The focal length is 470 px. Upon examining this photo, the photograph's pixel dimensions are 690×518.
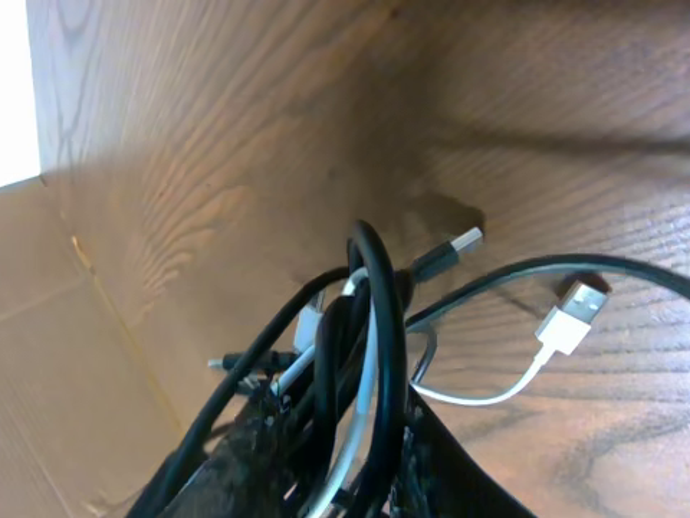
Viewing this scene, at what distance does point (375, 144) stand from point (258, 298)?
0.203 meters

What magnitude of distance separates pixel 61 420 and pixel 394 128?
82.4 cm

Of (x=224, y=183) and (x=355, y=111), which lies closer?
(x=355, y=111)

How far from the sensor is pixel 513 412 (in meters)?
0.228

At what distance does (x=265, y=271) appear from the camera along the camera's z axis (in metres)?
0.351

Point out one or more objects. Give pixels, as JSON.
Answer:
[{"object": "cables", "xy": [361, 331]}]

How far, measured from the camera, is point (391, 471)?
6.9cm

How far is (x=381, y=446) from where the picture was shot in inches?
2.91

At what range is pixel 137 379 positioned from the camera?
33.26 inches

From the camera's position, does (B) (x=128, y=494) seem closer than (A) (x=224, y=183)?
No

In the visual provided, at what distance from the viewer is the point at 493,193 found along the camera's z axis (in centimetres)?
18.4

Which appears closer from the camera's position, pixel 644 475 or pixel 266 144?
pixel 644 475

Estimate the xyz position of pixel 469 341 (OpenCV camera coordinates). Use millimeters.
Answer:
(60, 40, 228)

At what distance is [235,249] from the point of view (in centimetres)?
37.2

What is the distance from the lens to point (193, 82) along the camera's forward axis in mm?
309

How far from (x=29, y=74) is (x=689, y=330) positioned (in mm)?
748

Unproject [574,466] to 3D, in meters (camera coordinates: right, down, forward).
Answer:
(0.104, 0.094, 0.215)

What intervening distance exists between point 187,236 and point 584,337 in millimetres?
350
